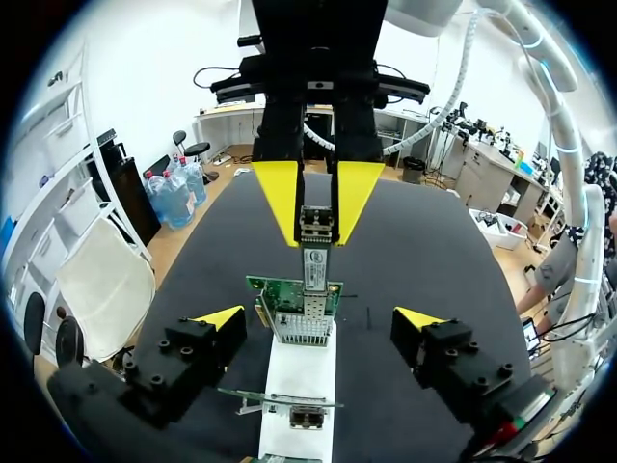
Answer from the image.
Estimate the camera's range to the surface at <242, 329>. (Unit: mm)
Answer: 97
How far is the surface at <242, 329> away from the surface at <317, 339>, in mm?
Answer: 126
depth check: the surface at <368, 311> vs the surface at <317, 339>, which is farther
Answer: surface at <368, 311>
